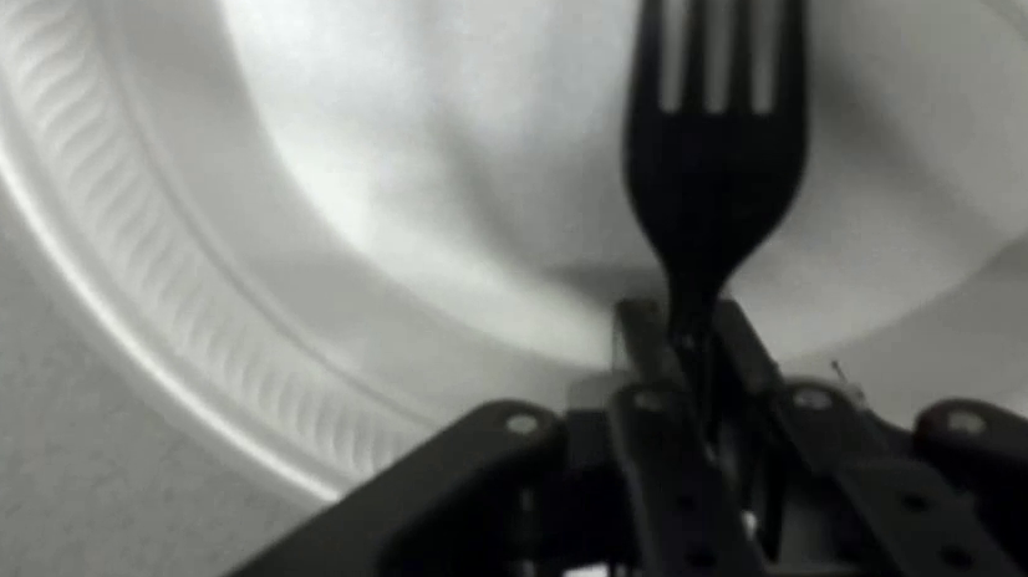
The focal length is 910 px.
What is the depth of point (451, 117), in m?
0.159
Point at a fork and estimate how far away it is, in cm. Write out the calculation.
Pixel: (716, 163)
Edge pixels: (627, 111), (806, 116)
Size in pixels = sqrt((806 - 627)^2 + (116 - 111)^2) = 179 px
True size: about 3.0 cm
Distance from the camera = focal length * true size / size in pixels = 910 * 3.0 / 179 = 15.3 cm
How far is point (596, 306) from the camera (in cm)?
17.5
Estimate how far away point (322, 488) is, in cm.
16.3
